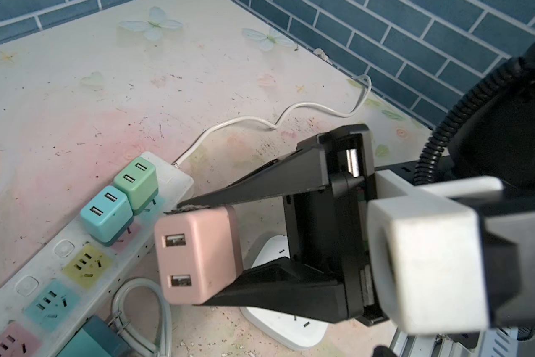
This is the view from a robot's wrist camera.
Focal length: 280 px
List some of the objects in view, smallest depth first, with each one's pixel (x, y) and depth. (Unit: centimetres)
- white plastic device: [425, 246]; 7.4 cm
- teal cube: [106, 216]; 27.0 cm
- teal cube: [138, 180]; 29.4 cm

